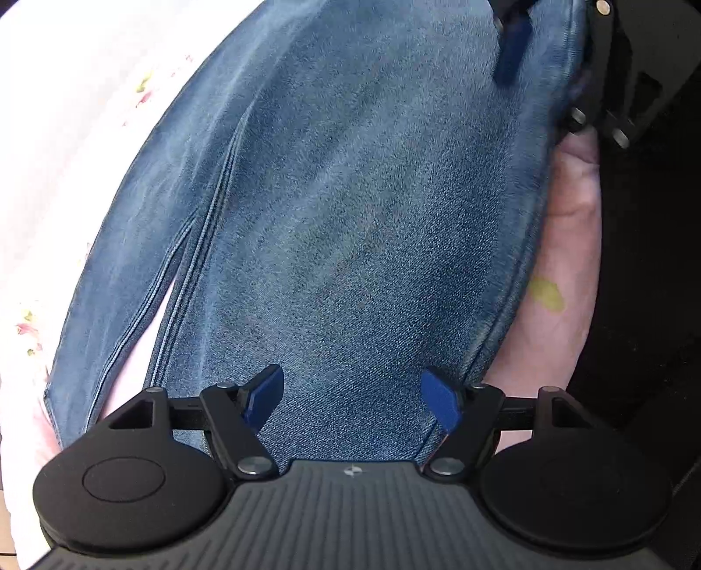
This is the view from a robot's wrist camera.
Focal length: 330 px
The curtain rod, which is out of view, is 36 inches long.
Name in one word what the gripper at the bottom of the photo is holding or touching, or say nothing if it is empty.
Nothing
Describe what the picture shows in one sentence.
A blue denim-like garment lies on a pale pink floral cover, with an open black gripper with blue fingertips at the bottom and part of another at the top right.
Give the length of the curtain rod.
36 inches
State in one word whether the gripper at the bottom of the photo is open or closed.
Open
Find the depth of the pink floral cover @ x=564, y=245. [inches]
5.2 inches
